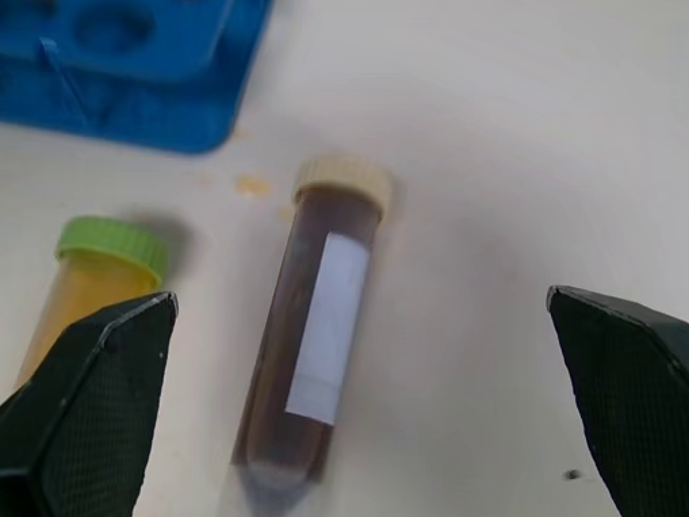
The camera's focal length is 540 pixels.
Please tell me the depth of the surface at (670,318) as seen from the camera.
Approximately 7.7 centimetres.
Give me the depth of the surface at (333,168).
I'd say 18.2 centimetres.
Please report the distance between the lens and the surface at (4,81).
Depth: 20.9 centimetres.
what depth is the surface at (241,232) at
It's about 20.1 centimetres away.
